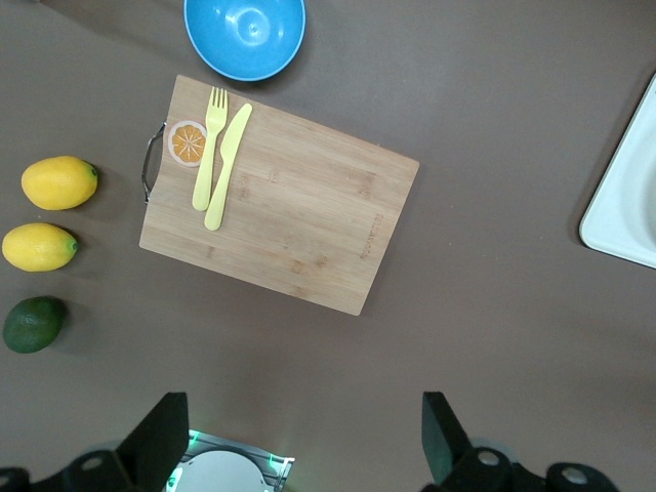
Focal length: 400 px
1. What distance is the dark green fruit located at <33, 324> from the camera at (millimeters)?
535 millimeters.
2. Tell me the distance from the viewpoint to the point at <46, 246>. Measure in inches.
19.9 inches.
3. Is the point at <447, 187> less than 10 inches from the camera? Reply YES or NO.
NO.
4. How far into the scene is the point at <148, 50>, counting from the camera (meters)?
0.490 meters.
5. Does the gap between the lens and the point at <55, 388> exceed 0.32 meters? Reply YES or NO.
YES.
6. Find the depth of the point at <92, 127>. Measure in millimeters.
513 millimeters.
